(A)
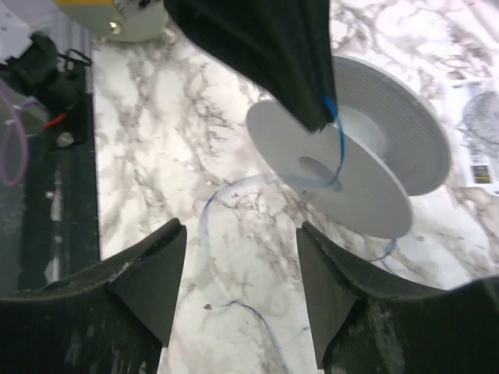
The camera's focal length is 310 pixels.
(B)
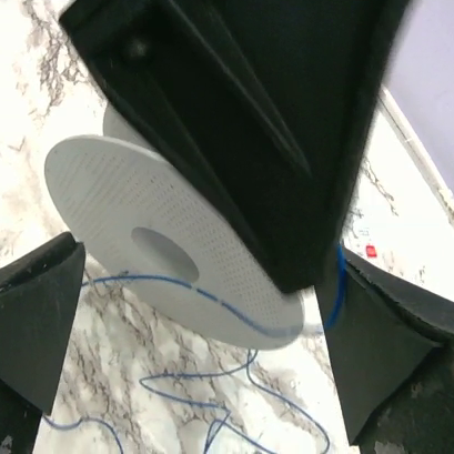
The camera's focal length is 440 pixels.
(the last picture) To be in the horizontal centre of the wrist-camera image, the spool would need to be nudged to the right.
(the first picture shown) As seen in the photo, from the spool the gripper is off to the left.
